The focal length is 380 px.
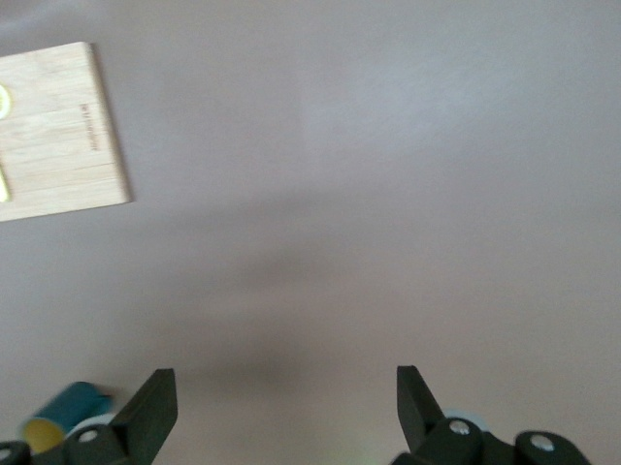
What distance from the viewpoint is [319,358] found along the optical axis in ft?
2.088

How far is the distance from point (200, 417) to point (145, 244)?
33.7cm

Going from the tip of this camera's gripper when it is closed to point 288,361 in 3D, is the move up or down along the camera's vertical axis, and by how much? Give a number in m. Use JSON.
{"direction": "down", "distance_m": 0.160}

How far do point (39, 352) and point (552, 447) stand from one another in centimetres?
84.7

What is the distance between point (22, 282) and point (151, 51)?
1.531 feet

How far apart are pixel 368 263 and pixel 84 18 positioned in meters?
0.558

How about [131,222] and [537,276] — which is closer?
[537,276]

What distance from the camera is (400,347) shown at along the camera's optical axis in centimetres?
61.5

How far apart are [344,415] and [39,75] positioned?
0.727 m

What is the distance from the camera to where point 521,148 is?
0.524 metres

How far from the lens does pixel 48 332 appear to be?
0.681 meters

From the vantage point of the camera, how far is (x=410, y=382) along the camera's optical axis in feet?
0.433

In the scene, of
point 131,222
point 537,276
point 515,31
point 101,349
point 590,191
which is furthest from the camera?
point 101,349

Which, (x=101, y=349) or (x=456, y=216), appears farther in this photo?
(x=101, y=349)

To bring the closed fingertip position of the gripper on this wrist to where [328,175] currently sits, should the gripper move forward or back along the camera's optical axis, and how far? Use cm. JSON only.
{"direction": "forward", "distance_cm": 39.9}

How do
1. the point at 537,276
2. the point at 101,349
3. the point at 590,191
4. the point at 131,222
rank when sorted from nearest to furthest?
the point at 590,191 < the point at 537,276 < the point at 131,222 < the point at 101,349

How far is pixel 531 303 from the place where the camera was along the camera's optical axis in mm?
574

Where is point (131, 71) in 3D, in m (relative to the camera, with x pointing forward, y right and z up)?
(0.556, -0.271, 0.244)

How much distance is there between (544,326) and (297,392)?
16.47 inches

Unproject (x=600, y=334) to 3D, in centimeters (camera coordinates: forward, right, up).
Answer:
(57.4, 44.3, -15.6)

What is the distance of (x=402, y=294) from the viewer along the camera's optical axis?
594 mm

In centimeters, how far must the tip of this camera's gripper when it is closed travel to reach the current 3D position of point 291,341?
48.7

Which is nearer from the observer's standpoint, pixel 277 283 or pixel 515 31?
pixel 515 31

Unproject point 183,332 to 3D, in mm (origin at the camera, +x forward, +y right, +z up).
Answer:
(651, -225, -172)

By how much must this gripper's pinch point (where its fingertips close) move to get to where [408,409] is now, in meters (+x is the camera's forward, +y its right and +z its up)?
(-0.032, 0.045, -0.002)

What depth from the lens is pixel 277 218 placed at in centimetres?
58.7

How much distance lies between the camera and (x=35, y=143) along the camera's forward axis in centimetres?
57.1
